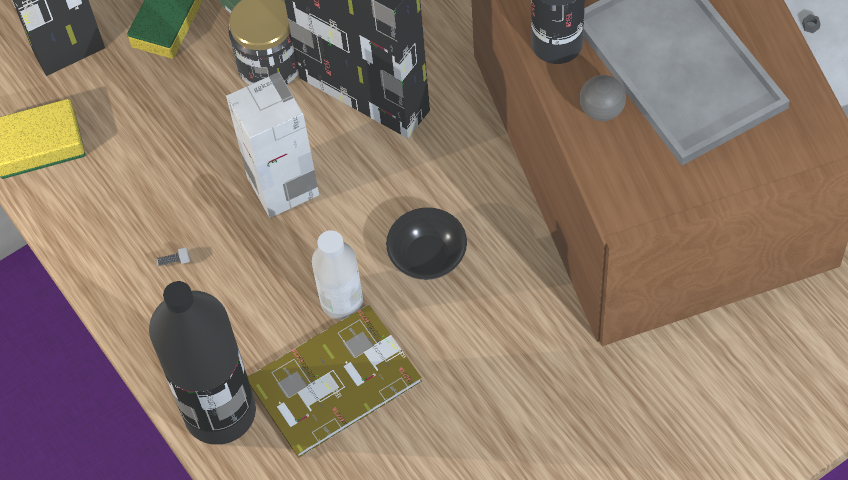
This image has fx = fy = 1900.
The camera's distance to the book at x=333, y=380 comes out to 2.29 metres.
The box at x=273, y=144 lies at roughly 2.28 metres from the camera.
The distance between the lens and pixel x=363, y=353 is 2.30 metres.
